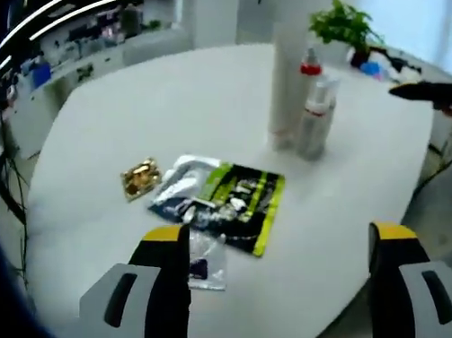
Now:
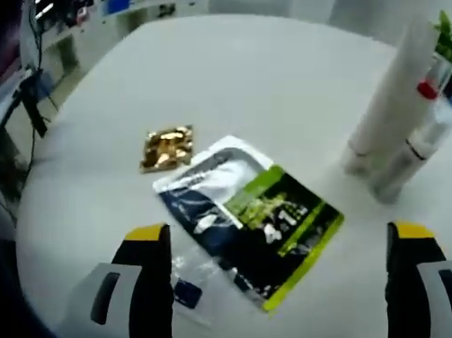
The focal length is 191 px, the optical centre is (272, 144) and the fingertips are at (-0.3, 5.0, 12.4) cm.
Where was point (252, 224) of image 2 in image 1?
[221, 202]
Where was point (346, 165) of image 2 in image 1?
[273, 144]
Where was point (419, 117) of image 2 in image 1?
[308, 89]
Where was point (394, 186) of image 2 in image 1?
[313, 145]
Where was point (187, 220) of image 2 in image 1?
[176, 216]
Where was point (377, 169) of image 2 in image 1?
[297, 138]
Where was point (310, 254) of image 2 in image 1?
[270, 206]
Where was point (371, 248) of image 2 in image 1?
[315, 191]
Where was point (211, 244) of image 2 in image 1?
[199, 224]
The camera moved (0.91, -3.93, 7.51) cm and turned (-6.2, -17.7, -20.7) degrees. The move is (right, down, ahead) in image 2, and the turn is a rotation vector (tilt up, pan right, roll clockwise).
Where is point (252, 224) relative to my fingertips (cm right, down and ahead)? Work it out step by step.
Same point in image 1: (221, 202)
Lens distortion: small
Corrected for the turn = (221, 202) rotated by (6.2, 17.7, 20.7) degrees = (268, 168)
Parallax in y = 168 - 224 = -56 px
Pixels from centre = 168 - 144 = 24 px
Depth = (focal length × move down - pixels from centre × move ahead) / parallax = (191 × (-3.93) - 24 × 7.51) / (-56) = (-750.63 - 180.24) / (-56) = -930.87 / (-56) = 16.6 cm
Right of the camera ≈ -1.9 cm
Down from the camera ≈ 7.5 cm
From the fingertips = (right, down, depth) - fingertips = (-1.9, 7.5, 16.6) - (-0.3, 5.0, 12.4) = (-1.6, 2.5, 4.2) cm
Between the fingers? no
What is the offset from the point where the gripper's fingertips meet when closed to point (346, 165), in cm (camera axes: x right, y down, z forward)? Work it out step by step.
Same point in image 1: (273, 144)
Lens distortion: small
Corrected for the turn = (273, 144) rotated by (6.2, 17.7, 20.7) degrees = (337, 134)
Parallax in y = 134 - 165 = -31 px
Pixels from centre = 134 - 144 = -10 px
Depth = (focal length × move down - pixels from centre × move ahead) / parallax = (191 × (-3.93) - (-10) × 7.51) / (-31) = (-750.63 - (-75.1)) / (-31) = -675.53 / (-31) = 21.8 cm
Right of the camera ≈ 8.9 cm
Down from the camera ≈ 2.6 cm
From the fingertips = (right, down, depth) - fingertips = (8.9, 2.6, 21.8) - (-0.3, 5.0, 12.4) = (9.2, -2.4, 9.4) cm
Between the fingers? no
